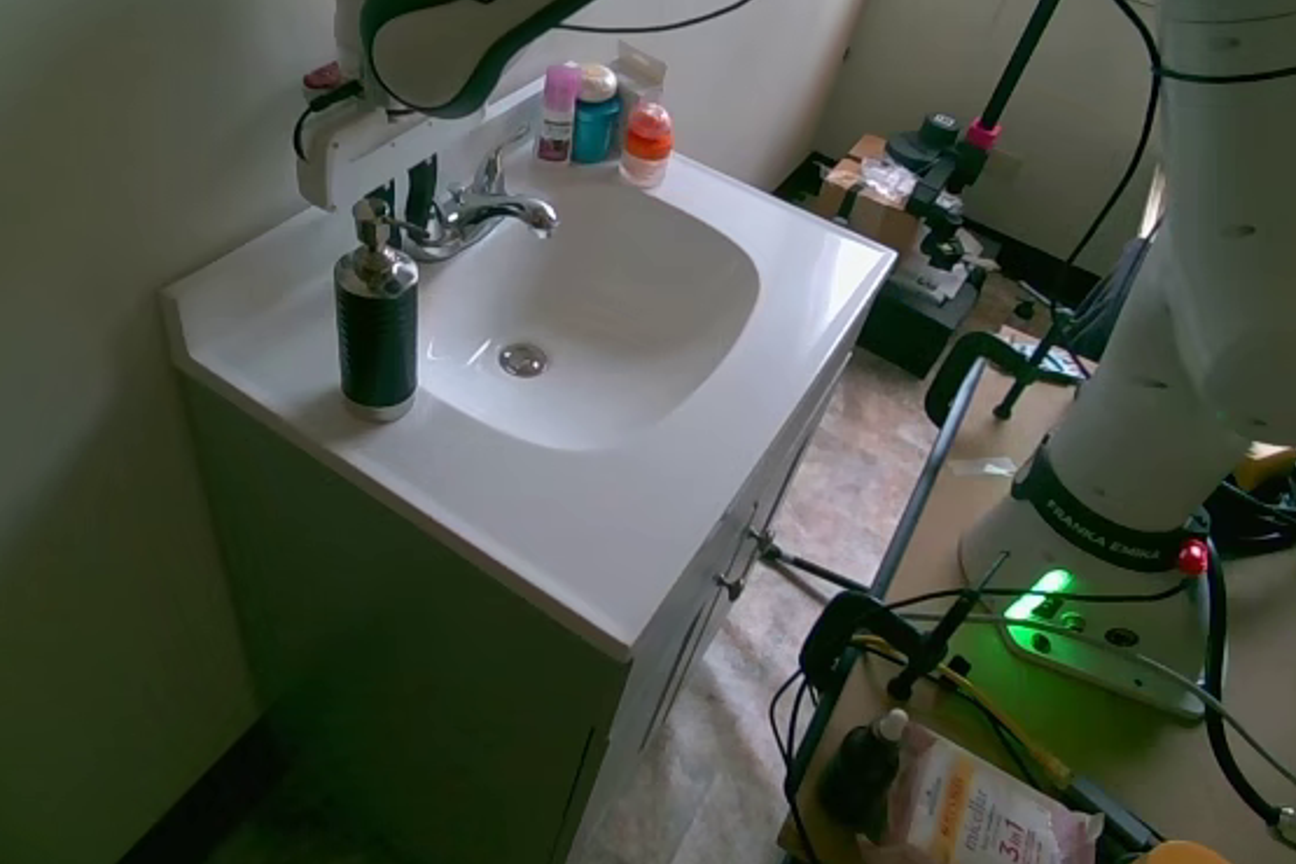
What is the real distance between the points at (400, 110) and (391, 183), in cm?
7.9
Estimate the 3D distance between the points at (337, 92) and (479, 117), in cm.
16.6
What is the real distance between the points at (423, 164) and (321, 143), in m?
0.133
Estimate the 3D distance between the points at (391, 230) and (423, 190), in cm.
4.8
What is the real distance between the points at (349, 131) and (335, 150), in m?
0.019
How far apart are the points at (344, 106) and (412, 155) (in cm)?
8.8
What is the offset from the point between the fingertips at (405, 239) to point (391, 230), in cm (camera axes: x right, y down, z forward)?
-0.7, -0.5, -3.4
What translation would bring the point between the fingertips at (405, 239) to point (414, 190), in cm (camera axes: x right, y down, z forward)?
1.6, -4.2, -3.9
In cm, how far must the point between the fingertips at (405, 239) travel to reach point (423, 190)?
6.0
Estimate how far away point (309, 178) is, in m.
0.757
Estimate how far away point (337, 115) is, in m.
0.741
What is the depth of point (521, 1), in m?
0.572
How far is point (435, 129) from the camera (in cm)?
82.7
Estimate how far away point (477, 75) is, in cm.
60.7
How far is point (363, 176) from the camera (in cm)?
78.3
